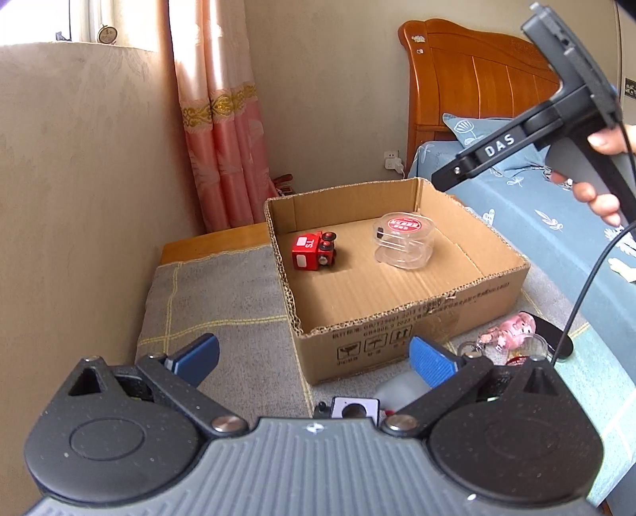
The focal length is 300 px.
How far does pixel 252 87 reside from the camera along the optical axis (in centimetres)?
90.7

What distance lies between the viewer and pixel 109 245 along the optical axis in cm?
29.7

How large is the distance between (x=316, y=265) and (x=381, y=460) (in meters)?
0.31

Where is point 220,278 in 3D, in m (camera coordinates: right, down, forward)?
(-0.125, 0.016, 0.382)

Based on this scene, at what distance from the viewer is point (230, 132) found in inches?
24.54

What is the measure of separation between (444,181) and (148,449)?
0.25m

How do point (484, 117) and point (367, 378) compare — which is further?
point (484, 117)

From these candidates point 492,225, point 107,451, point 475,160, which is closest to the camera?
point 107,451

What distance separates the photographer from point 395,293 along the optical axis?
12.78 inches

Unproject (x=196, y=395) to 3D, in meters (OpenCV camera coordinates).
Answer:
(-0.032, 0.035, 0.071)

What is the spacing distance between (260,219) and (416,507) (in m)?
0.90

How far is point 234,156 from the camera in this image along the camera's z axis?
2.176 feet

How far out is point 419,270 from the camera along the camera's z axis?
0.35 metres

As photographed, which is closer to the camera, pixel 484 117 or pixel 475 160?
pixel 475 160

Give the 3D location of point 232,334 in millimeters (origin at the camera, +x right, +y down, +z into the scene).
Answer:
(-88, 74, 308)

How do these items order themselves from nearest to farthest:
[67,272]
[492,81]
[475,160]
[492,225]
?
[475,160]
[67,272]
[492,225]
[492,81]

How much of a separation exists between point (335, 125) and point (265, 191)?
529 mm

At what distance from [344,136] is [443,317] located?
1.29 metres

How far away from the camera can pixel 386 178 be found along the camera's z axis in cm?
152.7

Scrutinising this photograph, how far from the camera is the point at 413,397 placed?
20.3cm

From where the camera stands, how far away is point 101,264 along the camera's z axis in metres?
0.27

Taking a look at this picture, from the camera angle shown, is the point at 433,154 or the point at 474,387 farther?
the point at 433,154

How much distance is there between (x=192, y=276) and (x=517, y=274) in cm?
40.0
